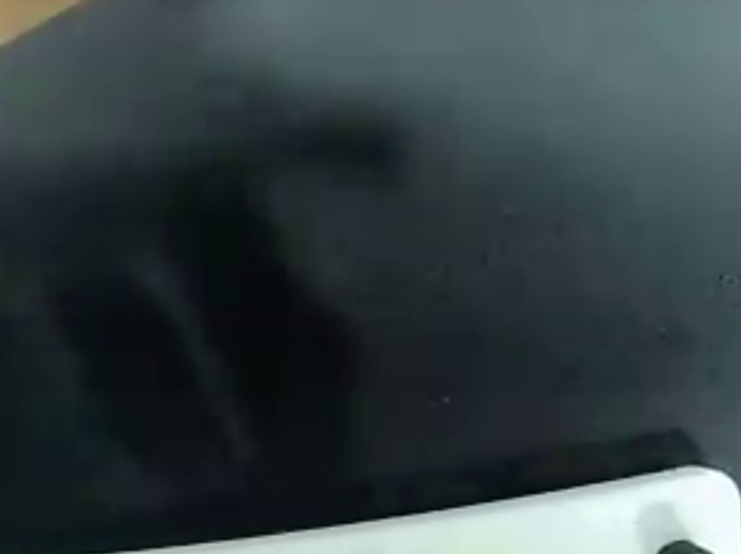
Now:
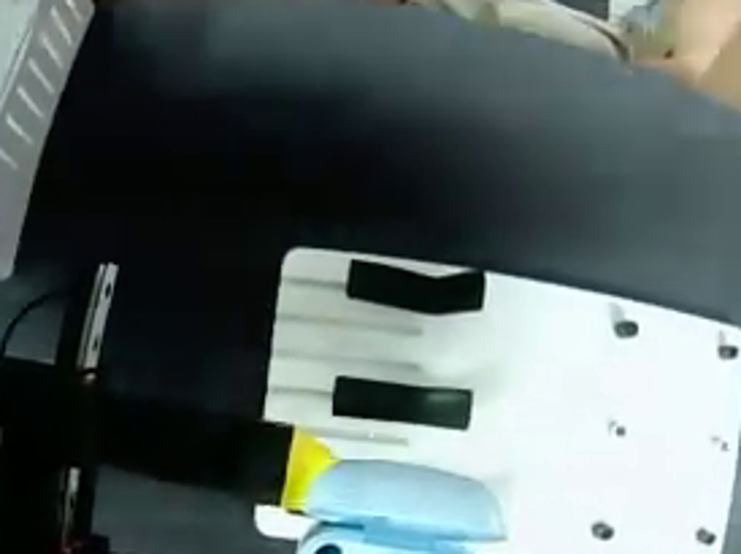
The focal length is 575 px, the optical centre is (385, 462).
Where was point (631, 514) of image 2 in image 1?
out of view
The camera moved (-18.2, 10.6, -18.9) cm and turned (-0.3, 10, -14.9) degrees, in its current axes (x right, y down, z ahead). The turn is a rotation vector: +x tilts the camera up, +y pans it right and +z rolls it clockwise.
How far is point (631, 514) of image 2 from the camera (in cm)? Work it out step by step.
Match in image 1: out of view, so can't triangulate
Depth by eye ≈ 32.6 cm
